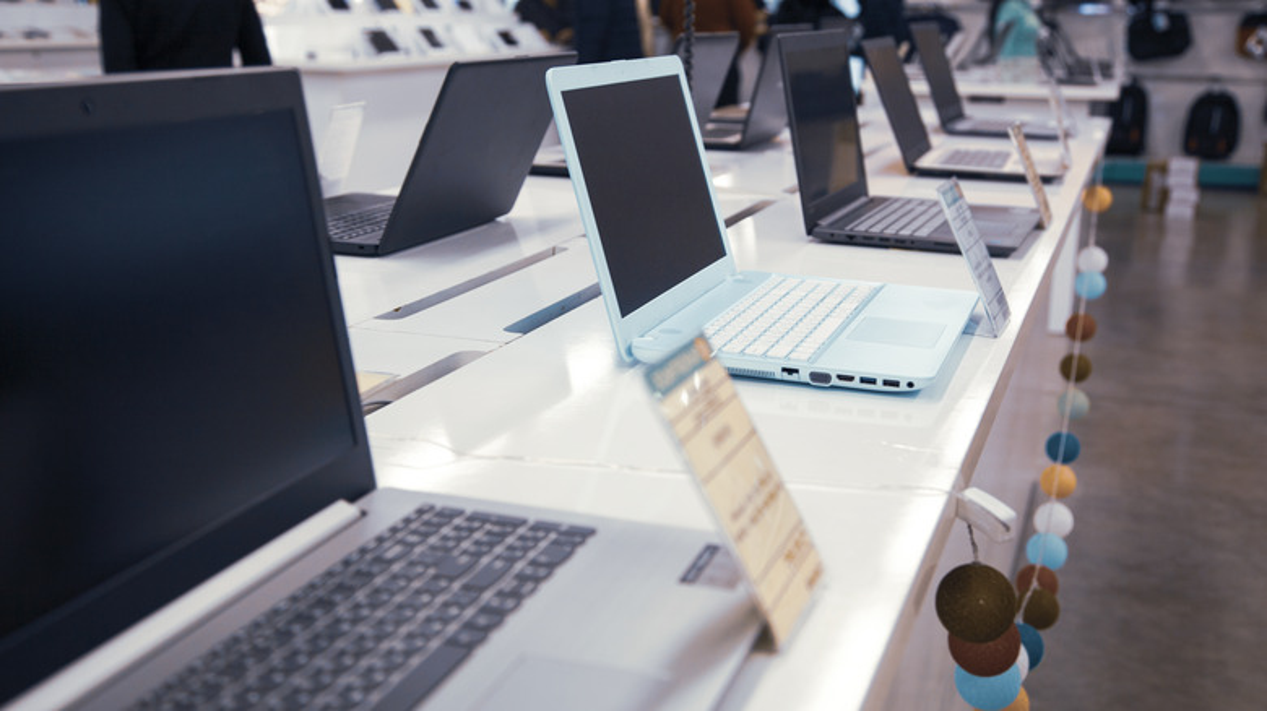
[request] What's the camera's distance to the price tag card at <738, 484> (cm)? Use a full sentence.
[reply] In this image, the depth of the price tag card at <738, 484> is roughly 106.8 centimeters.
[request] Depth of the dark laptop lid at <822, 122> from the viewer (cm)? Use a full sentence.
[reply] The dark laptop lid at <822, 122> sits 193.6 centimeters from the camera.
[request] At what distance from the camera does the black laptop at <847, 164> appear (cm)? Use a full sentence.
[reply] The black laptop at <847, 164> has a depth from the camera of 202.9 centimeters.
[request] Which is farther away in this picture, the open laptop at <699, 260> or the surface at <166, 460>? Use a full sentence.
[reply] Between the open laptop at <699, 260> and the surface at <166, 460>, the greater distance from the camera belongs to the open laptop at <699, 260>.
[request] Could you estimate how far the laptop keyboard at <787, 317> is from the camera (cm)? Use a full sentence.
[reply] The depth of the laptop keyboard at <787, 317> is 148.1 centimeters.
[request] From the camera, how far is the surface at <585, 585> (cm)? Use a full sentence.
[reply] The surface at <585, 585> lies at roughly 109.0 centimeters from the camera.
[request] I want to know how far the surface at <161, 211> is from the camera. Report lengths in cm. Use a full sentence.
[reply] The distance from the camera to the surface at <161, 211> is 107.8 centimeters.
